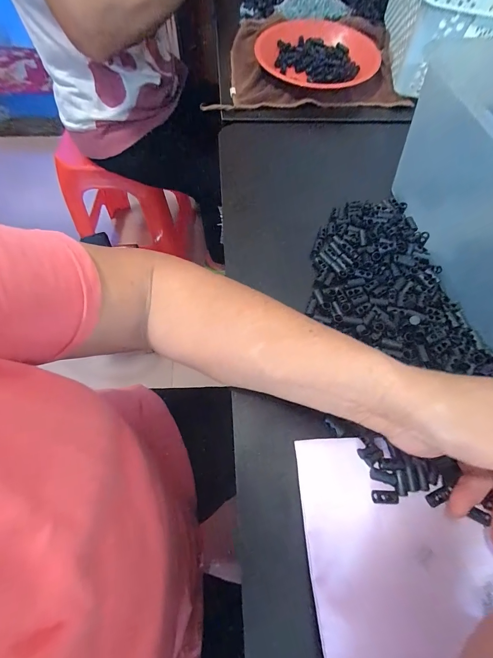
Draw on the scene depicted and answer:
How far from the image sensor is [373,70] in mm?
497

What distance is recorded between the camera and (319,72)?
1.699 ft

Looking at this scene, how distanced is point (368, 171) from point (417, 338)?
372mm

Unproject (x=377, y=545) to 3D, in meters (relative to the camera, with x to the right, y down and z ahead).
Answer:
(0.097, 0.159, 0.232)

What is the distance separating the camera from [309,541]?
0.227m

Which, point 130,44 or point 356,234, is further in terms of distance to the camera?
point 130,44

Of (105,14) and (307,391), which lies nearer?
(307,391)

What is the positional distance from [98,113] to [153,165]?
14.7cm

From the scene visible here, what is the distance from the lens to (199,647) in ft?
1.105

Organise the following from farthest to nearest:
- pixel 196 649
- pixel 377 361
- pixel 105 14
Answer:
pixel 105 14, pixel 196 649, pixel 377 361

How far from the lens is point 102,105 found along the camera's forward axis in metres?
0.683

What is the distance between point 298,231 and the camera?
1.970 feet

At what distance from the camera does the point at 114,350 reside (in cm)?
28.1

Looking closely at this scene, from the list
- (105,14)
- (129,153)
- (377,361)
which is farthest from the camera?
(129,153)

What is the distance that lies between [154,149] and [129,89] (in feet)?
0.404

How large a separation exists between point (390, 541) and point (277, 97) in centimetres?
57.8

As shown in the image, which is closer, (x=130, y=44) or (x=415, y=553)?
(x=415, y=553)

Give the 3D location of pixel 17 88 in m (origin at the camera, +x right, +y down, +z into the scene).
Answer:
(-1.314, -1.375, 1.805)

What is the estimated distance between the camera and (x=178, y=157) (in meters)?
0.787

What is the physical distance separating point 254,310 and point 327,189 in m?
0.403

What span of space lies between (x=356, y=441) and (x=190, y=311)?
0.174m

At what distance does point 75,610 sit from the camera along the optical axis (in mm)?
179

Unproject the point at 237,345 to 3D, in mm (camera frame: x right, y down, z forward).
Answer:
(-7, 12, 236)
